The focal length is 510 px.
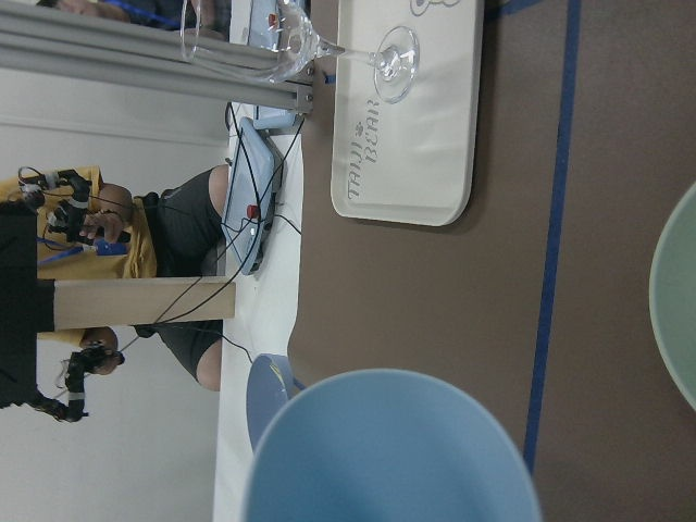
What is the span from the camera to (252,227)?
1.05 meters

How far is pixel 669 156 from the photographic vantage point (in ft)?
0.90

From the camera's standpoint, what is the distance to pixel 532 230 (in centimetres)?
35.5

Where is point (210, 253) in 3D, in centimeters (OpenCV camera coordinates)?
(-40.9, -3.0, 149.8)

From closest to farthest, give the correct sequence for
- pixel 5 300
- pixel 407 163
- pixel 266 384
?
1. pixel 407 163
2. pixel 266 384
3. pixel 5 300

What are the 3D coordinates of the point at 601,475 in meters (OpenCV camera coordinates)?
(0.156, 0.131, 0.311)

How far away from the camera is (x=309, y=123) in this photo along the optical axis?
649mm

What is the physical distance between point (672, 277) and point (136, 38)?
21.24 inches

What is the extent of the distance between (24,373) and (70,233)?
0.34 meters

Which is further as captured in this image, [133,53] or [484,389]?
[133,53]

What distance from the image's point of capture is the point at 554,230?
0.34 m

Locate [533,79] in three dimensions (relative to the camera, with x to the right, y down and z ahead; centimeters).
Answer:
(12.9, -12.8, 35.2)

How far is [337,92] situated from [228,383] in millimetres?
925

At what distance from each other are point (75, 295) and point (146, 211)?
1.728 ft

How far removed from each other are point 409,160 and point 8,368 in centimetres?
99.3

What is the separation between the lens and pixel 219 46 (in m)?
0.40

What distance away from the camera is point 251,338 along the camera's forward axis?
1.14 metres

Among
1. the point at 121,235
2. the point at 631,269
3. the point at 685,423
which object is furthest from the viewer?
the point at 121,235

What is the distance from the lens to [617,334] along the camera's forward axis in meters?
0.30

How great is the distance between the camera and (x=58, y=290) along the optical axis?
107.2 cm

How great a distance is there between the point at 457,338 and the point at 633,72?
0.23 metres

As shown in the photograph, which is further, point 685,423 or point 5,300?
point 5,300

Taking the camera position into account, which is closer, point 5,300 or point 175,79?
point 175,79
